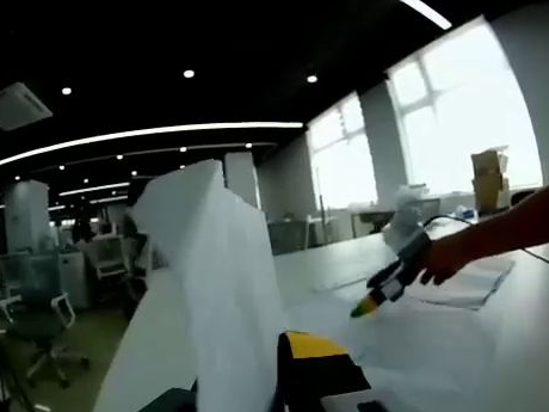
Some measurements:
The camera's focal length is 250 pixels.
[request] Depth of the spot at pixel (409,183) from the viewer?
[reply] 285.3 cm.
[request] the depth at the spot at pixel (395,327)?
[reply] 33.6 cm.
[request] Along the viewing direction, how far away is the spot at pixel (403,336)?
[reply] 30.2 cm.
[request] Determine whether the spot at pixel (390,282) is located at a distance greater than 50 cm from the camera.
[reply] No.
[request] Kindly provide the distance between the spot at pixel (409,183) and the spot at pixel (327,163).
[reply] 195.3 cm.
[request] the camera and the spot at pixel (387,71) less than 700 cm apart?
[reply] Yes.
